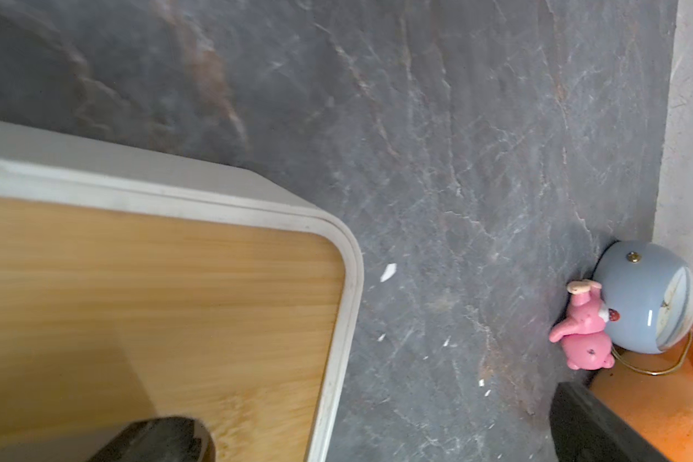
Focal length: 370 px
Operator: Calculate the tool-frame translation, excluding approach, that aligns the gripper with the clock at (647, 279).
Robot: right 21.5 cm, down 9.4 cm
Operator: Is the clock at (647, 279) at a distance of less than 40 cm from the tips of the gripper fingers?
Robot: yes
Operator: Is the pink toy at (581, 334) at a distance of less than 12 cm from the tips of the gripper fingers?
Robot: no
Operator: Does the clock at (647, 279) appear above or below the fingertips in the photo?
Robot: above
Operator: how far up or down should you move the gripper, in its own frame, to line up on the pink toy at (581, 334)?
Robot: down 13.1 cm
